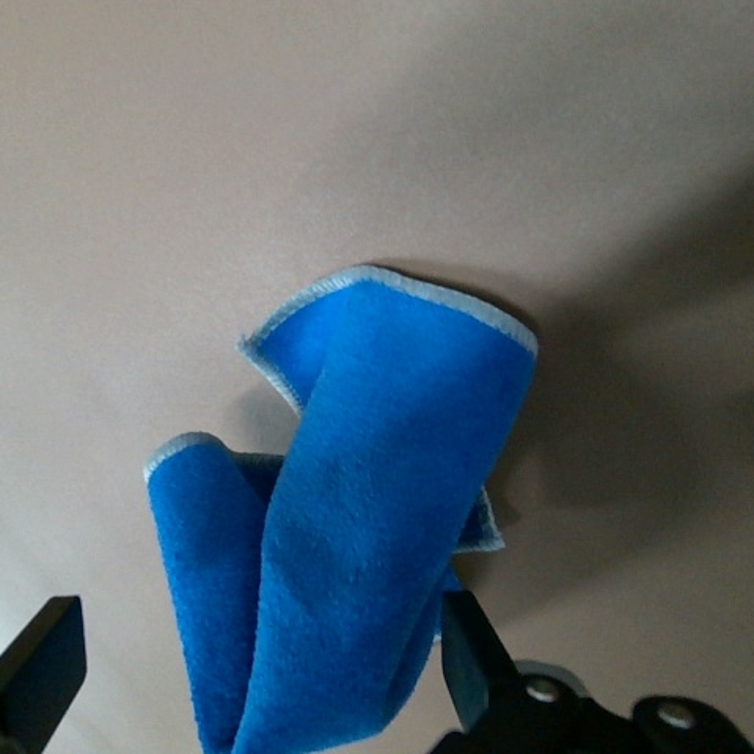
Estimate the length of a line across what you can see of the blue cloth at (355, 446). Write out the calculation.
Actual span ≈ 14.3 cm
Endpoints: (196, 720), (447, 291)
Span in the image = √((447 − 196)² + (720 − 291)²) = 497 px
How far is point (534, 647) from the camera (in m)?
0.24
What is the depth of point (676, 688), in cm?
20.8
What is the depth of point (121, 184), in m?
0.24
